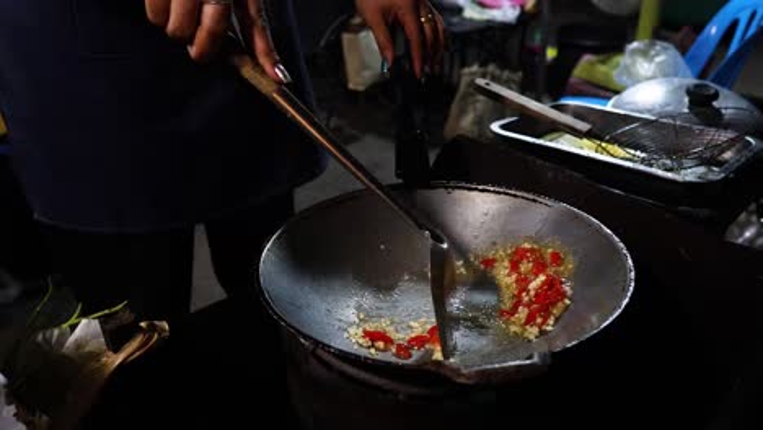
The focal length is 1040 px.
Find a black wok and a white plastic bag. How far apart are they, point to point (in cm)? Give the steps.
Black wok: at (396, 282), depth ≈ 119.5 cm
White plastic bag: at (651, 62), depth ≈ 202.0 cm
Gap in the image plane ≈ 63.0 cm
Depth gap = 202.0 − 119.5 = 82.5 cm
Total distance = √(gap in the image plane² + depth gap²) = √(63.0² + 82.5²) = 103.8 cm
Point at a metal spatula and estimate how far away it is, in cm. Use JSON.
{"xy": [364, 176], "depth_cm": 101.7}
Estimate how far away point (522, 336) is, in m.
1.088
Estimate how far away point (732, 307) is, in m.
1.116
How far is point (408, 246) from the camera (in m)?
1.209
